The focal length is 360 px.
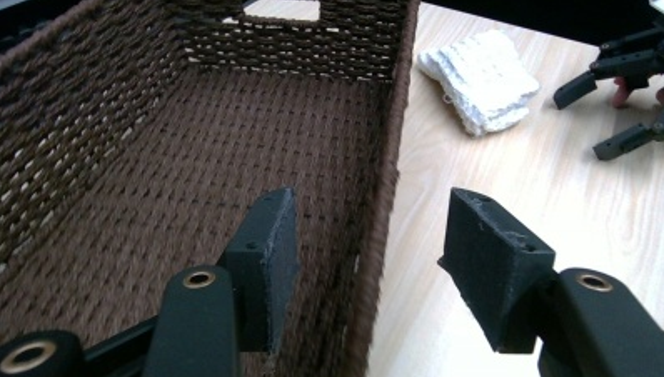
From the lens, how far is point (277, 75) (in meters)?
0.42

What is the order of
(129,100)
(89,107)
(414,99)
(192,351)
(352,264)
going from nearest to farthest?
1. (192,351)
2. (352,264)
3. (89,107)
4. (129,100)
5. (414,99)

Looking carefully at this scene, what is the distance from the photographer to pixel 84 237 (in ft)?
0.94

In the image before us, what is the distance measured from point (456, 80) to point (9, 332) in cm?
40.9

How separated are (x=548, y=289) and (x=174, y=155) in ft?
1.10

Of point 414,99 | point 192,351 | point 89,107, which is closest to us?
point 192,351

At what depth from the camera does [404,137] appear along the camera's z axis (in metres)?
0.36

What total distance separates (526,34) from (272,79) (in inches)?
13.75

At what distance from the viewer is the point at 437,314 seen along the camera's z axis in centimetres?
24.8

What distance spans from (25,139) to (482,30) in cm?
51.8

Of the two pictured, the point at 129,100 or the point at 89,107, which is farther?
the point at 129,100

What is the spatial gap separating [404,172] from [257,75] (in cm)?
21.0

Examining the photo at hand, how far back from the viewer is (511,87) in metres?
0.34

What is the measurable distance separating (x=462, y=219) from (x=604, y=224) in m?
0.27

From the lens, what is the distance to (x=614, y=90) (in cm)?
40.1

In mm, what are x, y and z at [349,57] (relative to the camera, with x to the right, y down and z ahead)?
(19, -140, 387)

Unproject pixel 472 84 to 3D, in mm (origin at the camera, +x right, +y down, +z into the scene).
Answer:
(137, -101, 348)

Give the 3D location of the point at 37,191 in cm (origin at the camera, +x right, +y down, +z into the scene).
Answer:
(-22.2, 0.2, 27.6)

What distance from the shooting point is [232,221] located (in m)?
0.29

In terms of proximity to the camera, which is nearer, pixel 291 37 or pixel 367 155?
pixel 367 155

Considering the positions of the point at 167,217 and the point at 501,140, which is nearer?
the point at 167,217

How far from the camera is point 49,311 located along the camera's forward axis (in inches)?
9.92

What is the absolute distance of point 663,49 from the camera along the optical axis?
312mm
